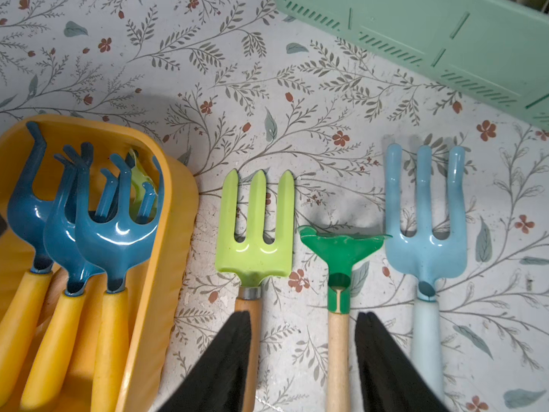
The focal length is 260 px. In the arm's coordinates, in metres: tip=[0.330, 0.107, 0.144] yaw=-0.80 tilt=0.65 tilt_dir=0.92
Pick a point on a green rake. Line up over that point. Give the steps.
Green rake: at (341, 248)
Where the gripper would land: (324, 270)
Offset right in the picture ≈ 0.015 m
Offset up in the picture ≈ 0.019 m
Picture right, in the arm's axes = (cos(yaw), sin(yaw)) = (cos(-0.80), sin(-0.80)) = (0.697, -0.717)
Picture up, in the arm's axes = (-sin(yaw), cos(yaw)) = (0.717, 0.697)
Move = offset right * picture right + offset up * picture up = 0.015 * (0.697, -0.717) + 0.019 * (0.717, 0.697) = (0.024, 0.002) m
Target = tip + move = (0.330, 0.107) + (0.024, 0.002) = (0.354, 0.109) m
Distance to move = sqrt(0.024^2 + 0.002^2) = 0.024 m
Lined up to begin with (within 0.02 m)? 0.024 >= 0.02, so no
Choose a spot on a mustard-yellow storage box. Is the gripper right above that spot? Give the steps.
Mustard-yellow storage box: at (179, 208)
Where the gripper would land: (324, 270)
Offset right in the picture ≈ -0.114 m
Offset up in the picture ≈ 0.048 m
Picture right, in the arm's axes = (cos(yaw), sin(yaw)) = (cos(-0.80), sin(-0.80)) = (0.697, -0.717)
Picture up, in the arm's axes = (-sin(yaw), cos(yaw)) = (0.717, 0.697)
Move = offset right * picture right + offset up * picture up = -0.114 * (0.697, -0.717) + 0.048 * (0.717, 0.697) = (-0.045, 0.115) m
Target = tip + move = (0.330, 0.107) + (-0.045, 0.115) = (0.285, 0.222) m
Distance to move = sqrt((-0.045)^2 + 0.115^2) = 0.123 m
Lined up (within 0.02 m)? 0.123 >= 0.02, so no
